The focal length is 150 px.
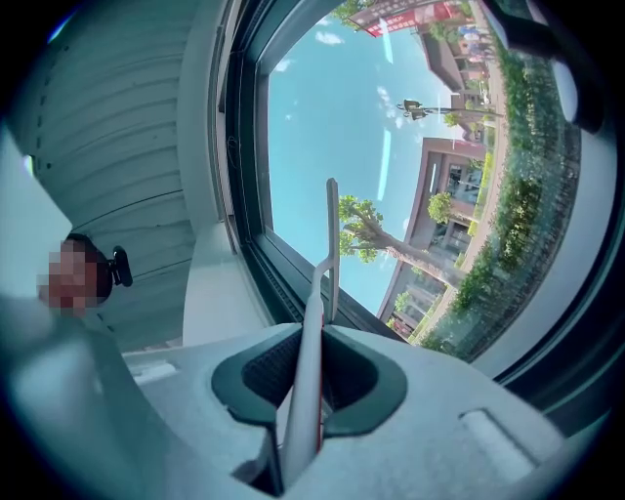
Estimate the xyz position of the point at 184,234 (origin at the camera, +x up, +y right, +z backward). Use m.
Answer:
(0.164, -1.266, -1.180)

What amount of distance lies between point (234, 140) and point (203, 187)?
0.817 m

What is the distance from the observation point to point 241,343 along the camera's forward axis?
2.64 inches

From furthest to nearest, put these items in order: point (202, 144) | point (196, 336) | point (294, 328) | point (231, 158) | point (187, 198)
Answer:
1. point (187, 198)
2. point (202, 144)
3. point (231, 158)
4. point (196, 336)
5. point (294, 328)

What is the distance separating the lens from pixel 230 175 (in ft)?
1.508

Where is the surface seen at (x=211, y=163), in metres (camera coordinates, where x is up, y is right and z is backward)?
(0.647, -0.746, -0.867)

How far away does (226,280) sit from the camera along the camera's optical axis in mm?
458

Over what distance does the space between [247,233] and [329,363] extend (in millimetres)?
575

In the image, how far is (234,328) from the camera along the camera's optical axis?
1.010 ft

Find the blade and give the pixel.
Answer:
(332,243)

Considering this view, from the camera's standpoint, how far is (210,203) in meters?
1.011

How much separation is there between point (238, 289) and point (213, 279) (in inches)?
4.93

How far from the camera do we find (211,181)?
0.929 metres

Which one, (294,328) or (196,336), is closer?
(294,328)

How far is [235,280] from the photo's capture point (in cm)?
45.8

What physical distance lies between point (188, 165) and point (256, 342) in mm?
1442

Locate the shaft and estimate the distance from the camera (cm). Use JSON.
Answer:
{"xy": [314, 361], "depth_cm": 7.9}

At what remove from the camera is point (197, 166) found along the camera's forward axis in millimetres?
875

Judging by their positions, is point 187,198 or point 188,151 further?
point 187,198
